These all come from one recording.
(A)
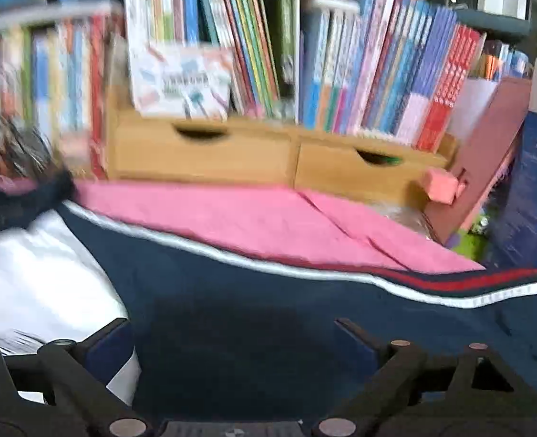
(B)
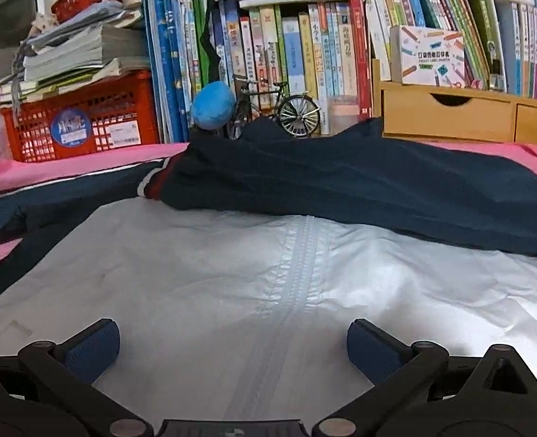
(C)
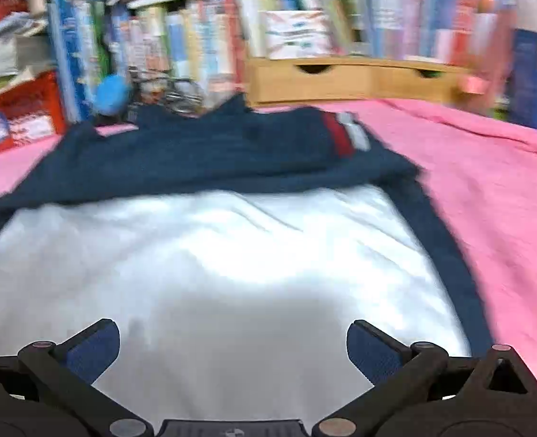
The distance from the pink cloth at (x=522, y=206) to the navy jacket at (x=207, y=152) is 34.0 cm.
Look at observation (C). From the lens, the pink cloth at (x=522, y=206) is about 30.0 cm away.
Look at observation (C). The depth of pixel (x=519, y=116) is 47.5 cm.
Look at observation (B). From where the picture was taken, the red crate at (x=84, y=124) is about 57.1 cm away.
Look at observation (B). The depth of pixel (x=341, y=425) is 5.6 cm.
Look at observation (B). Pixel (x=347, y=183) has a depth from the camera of 29.3 cm.
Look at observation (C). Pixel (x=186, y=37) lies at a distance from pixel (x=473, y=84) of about 54.2 cm.
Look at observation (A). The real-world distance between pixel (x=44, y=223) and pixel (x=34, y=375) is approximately 26.2 cm.
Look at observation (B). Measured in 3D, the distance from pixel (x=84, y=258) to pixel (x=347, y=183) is 21.0 cm.
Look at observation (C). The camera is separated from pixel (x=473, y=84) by 55.2 cm.
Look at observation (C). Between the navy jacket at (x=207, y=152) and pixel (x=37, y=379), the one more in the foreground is pixel (x=37, y=379).
